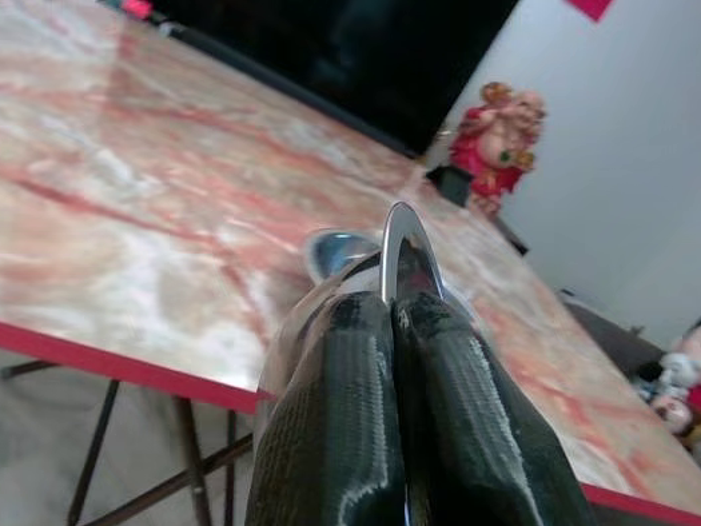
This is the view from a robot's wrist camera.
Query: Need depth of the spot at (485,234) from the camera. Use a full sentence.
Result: The depth of the spot at (485,234) is 37.9 in.
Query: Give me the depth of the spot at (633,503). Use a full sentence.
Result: The spot at (633,503) lies at roughly 17.9 in from the camera.
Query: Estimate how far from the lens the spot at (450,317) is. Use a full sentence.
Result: The picture puts the spot at (450,317) at a depth of 3.2 in.
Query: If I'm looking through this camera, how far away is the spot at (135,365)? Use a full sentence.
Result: The spot at (135,365) has a depth from the camera of 11.5 in.
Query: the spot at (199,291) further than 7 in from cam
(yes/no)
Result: Yes.
